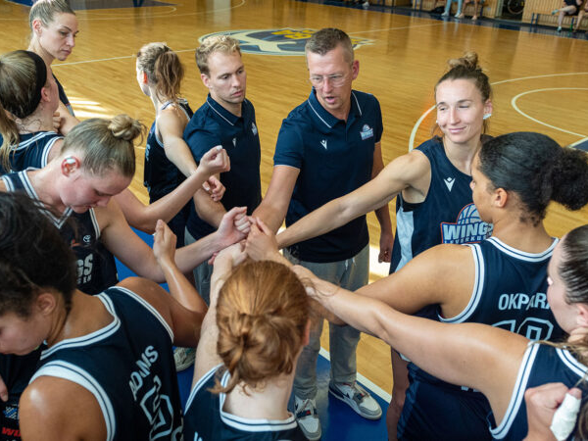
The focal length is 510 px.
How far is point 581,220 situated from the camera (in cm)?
531

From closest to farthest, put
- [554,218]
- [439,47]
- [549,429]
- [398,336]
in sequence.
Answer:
[549,429] → [398,336] → [554,218] → [439,47]

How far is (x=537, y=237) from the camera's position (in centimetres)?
181

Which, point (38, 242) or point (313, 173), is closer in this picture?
point (38, 242)

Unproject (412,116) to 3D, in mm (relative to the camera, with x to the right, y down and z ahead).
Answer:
(1887, -1670, 8215)

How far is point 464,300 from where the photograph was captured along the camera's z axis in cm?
176

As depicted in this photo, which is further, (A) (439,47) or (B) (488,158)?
(A) (439,47)

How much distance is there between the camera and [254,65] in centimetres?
1103

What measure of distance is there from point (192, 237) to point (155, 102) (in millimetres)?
939

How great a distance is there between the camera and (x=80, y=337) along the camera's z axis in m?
1.38

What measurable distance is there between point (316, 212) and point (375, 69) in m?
9.30

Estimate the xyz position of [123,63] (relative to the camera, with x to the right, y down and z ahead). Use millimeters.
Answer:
(-3670, -3394, 10898)

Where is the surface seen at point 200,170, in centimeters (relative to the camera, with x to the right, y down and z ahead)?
(-46, -25, 249)

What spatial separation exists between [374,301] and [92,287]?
4.06ft

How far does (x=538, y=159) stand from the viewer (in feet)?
5.98

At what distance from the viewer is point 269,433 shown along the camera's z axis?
48.3 inches

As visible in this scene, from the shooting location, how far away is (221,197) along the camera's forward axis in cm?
301

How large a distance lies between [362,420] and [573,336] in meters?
1.80

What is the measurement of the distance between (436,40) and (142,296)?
47.4 feet

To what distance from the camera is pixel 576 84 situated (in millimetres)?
10428

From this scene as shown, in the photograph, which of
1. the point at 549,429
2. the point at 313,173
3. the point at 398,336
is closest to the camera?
the point at 549,429

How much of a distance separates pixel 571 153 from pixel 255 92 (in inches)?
301

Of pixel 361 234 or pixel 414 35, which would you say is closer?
pixel 361 234
